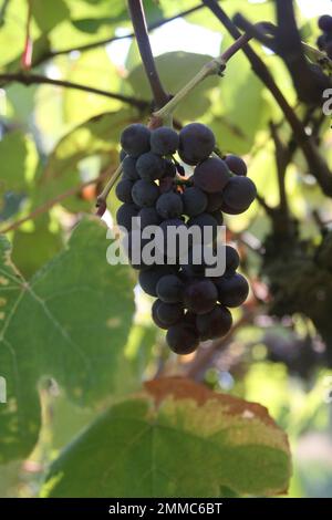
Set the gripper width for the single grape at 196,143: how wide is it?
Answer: 16 millimetres
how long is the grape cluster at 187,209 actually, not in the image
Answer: 85 millimetres
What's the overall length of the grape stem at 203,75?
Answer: 55 millimetres
